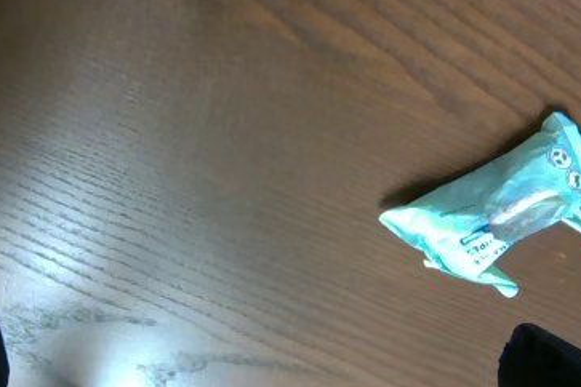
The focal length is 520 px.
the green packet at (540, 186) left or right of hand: Right.
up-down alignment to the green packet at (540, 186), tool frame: Down 2.4 inches.
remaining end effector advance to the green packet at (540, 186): 7.0 inches.
